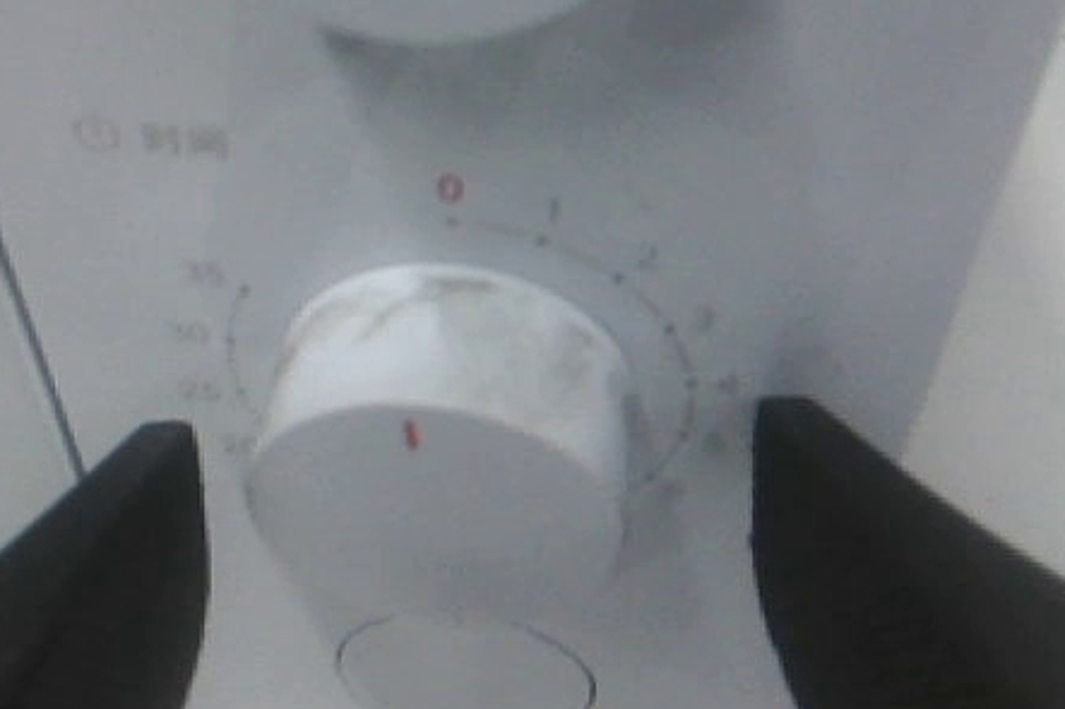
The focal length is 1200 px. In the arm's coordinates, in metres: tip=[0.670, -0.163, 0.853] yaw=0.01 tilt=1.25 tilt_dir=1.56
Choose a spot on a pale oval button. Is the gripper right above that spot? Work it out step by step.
Pale oval button: at (467, 678)
Where the gripper would land: (470, 491)
Gap right in the image: about 0.005 m
Gap up in the image: about 0.009 m, ignoring height (the point only appears below the landing spot because of the viewpoint)
Image right, in the arm's axes = (cos(yaw), sin(yaw)) = (cos(0.01), sin(0.01)) = (1.000, 0.010)
Image up, in the arm's axes = (-sin(yaw), cos(yaw)) = (-0.010, 1.000)
Move = gap right * image right + gap up * image up = 0.005 * (1.000, 0.010) + 0.009 * (-0.010, 1.000) = (0.005, 0.009) m
New position = tip + move = (0.670, -0.163) + (0.005, 0.009) = (0.675, -0.154) m
Length of the move = sqrt(0.005^2 + 0.009^2) = 0.010 m
Lined up (within 0.02 m)? 0.010 < 0.02, so yes
